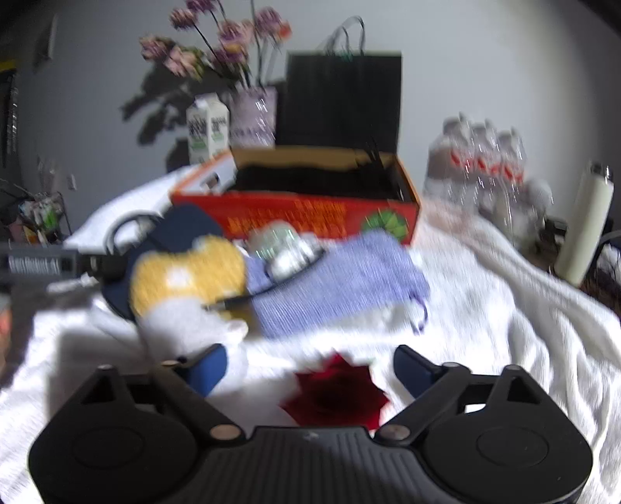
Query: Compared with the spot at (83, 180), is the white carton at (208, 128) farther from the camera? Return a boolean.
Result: False
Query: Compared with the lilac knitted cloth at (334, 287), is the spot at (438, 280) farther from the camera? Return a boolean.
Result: True
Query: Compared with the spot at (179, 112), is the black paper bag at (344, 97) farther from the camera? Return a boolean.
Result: False
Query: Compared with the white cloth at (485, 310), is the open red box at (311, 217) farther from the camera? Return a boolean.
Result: True
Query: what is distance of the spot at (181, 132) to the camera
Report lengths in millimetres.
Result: Approx. 766 millimetres.
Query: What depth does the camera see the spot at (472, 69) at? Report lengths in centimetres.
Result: Approx. 43.0 centimetres.
